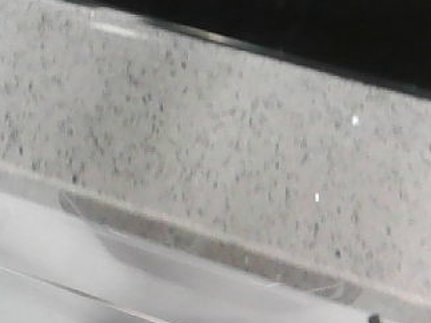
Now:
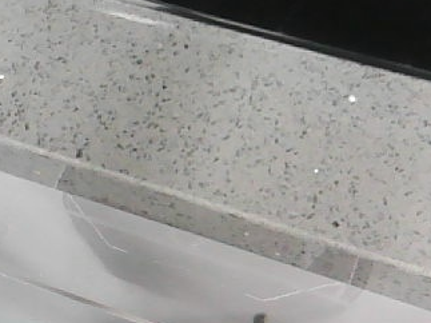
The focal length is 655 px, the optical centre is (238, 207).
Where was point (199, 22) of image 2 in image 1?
[197, 39]
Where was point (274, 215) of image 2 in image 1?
[275, 245]
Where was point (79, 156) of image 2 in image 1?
[74, 182]
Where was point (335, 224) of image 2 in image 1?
[337, 254]
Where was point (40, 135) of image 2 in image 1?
[35, 159]
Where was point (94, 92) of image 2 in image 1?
[89, 114]
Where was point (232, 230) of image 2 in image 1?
[233, 258]
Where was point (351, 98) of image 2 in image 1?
[354, 119]
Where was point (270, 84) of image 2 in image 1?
[270, 106]
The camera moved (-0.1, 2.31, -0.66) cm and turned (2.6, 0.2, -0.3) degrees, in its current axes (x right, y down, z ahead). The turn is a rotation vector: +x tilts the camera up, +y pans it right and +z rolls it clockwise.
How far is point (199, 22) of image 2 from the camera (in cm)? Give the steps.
Match in image 1: (197, 39)
Lens distortion: small
With the camera's turn undone = (197, 39) rotated by (-2.6, -0.2, 0.3) degrees = (196, 70)
Disparity in y = 70 − 22 = 48 px
Pixels from centre = 70 − 207 = -137 px
Depth = (focal length × move down − pixels from centre × move ahead) ÷ disparity = (655 × 2.31 − (-137) × (-0.66)) ÷ 48 = (1513.05 − 90.42) ÷ 48 = 1422.63 ÷ 48 = 29.6 cm
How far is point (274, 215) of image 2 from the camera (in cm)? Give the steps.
Match in image 1: (275, 245)
Lens distortion: small
With the camera's turn undone = (275, 245) rotated by (-2.6, -0.2, 0.3) degrees = (273, 275)
Disparity in y = 275 − 215 = 60 px
Pixels from centre = 275 − 207 = 68 px
Depth = (focal length × move down − pixels from centre × move ahead) ÷ disparity = (655 × 2.31 − 68 × (-0.66)) ÷ 60 = (1513.05 − (-44.88)) ÷ 60 = 1557.93 ÷ 60 = 26.0 cm
